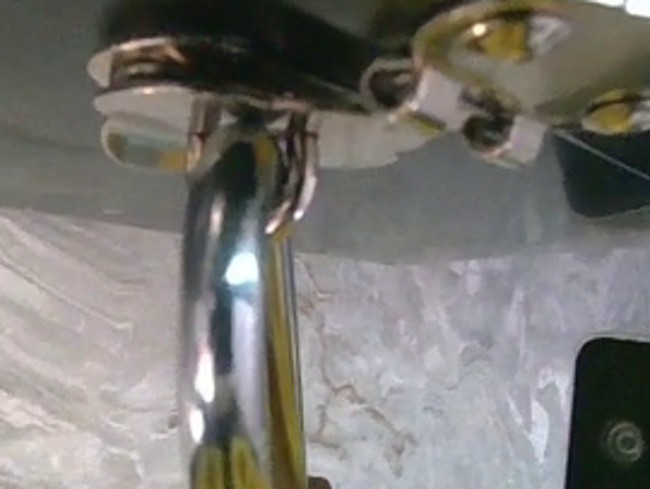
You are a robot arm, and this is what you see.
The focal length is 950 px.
Prompt: Relative to the camera, is point column 78, row 273 farther off than the shiny silver hasp @ column 448, row 78?
Response: Yes.

Prompt: Quick one: depth of point column 196, row 87? Roughly is fine.
Response: 6 cm.

Prompt: What's the camera's distance to point column 504, row 266? Roughly is fine.
Response: 36 cm.

Prompt: Estimate, in the real 3D scene, the distance from point column 504, row 266 to the shiny silver hasp @ column 448, row 78. Roughly is fine.
Response: 30 cm.

Prompt: I'd like to know how much farther point column 345, row 364 is than point column 302, row 37 from where the camera is. Roughly is fine.
Response: 20 cm.

Prompt: please estimate depth for point column 198, row 323
Roughly is fine.
Response: 6 cm.

